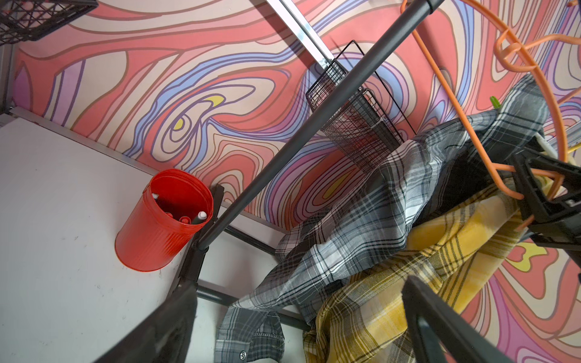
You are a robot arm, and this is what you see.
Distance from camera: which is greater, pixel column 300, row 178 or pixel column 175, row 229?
pixel column 300, row 178
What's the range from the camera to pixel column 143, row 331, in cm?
6.6 cm
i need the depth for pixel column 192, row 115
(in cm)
47.0 cm
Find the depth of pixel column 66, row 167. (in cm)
37.8 cm
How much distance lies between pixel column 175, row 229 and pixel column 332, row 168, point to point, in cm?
46.5 cm
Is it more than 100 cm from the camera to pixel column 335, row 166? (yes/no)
no
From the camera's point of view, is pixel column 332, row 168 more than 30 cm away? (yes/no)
yes
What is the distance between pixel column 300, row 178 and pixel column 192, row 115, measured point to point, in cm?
34.4 cm
